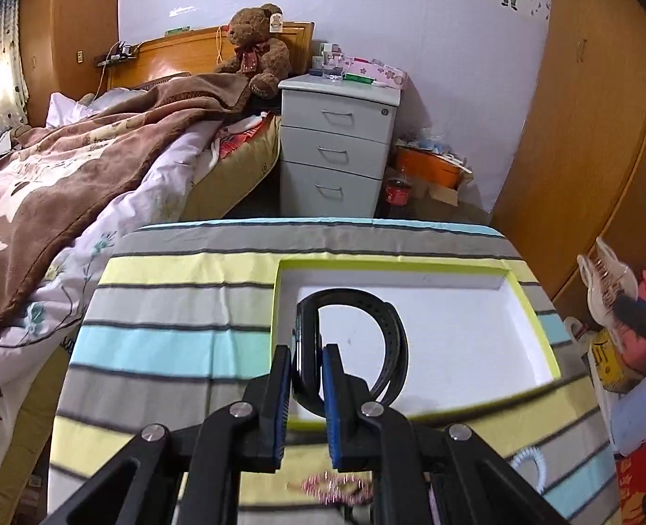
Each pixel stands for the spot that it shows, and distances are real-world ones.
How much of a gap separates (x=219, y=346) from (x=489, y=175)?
4.841ft

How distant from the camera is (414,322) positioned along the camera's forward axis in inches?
10.59

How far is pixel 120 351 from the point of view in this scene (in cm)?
20.6

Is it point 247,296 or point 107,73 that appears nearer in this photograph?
point 247,296

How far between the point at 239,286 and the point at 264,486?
7.39 inches

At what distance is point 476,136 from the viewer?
1152 mm

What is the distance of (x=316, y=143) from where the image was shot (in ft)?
3.120

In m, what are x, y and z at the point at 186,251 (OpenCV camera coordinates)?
(-0.157, -0.015, 0.309)

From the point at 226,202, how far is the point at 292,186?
0.349 m

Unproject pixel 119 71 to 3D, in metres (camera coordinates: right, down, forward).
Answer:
(-1.303, -1.304, 1.234)

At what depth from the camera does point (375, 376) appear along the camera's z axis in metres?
0.223

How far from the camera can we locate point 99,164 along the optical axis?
0.608 meters

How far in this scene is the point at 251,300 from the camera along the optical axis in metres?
0.268

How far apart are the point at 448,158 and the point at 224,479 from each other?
134.3 cm

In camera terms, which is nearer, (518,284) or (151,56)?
(518,284)

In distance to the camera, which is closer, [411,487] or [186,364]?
[411,487]

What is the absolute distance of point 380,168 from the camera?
958 mm

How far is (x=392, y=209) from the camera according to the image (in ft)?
3.766

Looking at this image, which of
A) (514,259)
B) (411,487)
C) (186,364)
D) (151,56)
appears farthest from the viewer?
(151,56)

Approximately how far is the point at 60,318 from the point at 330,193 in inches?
37.46

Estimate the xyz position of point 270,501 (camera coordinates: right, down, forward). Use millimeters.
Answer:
(-33, 161, 144)

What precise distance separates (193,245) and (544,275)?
37.68 inches

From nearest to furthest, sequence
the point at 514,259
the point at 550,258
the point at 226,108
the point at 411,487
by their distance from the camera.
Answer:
1. the point at 411,487
2. the point at 514,259
3. the point at 550,258
4. the point at 226,108
